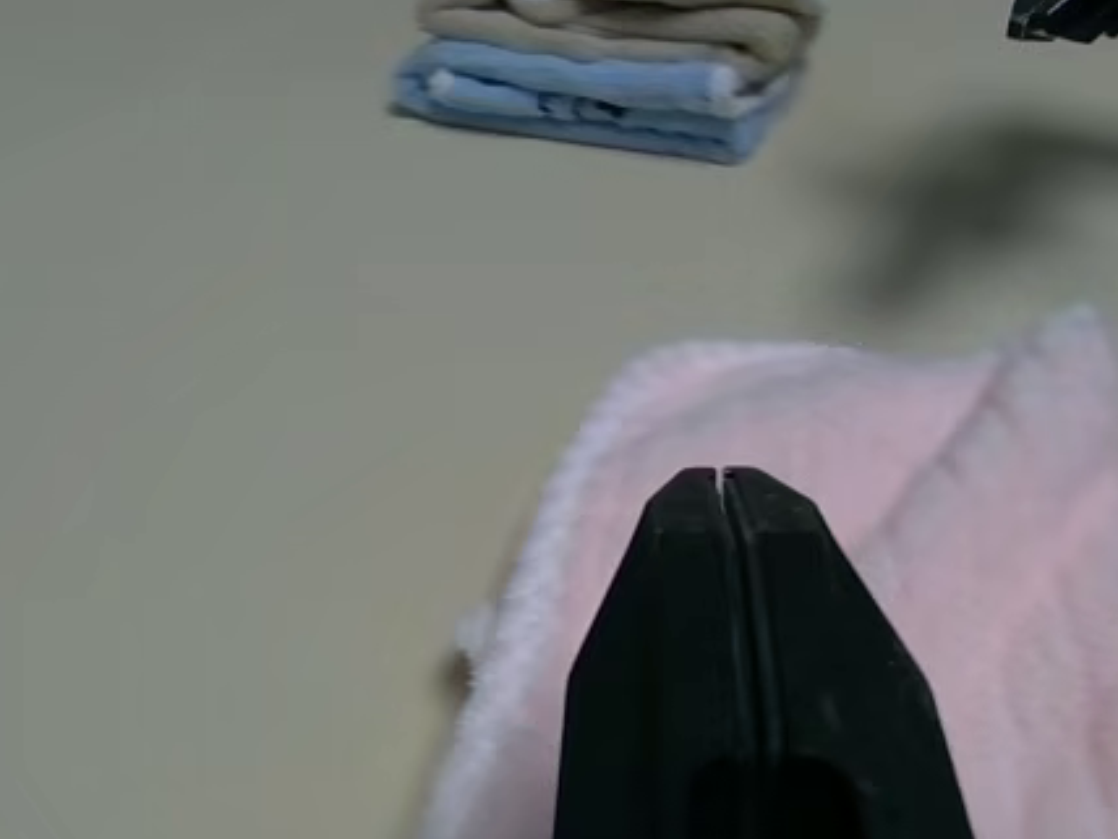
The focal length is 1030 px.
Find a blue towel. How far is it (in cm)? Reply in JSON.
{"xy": [659, 108], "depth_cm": 42.8}
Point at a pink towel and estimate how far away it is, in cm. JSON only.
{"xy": [1082, 727], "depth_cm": 16.9}
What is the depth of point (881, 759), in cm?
7.2
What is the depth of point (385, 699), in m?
0.230
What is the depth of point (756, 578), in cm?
9.0
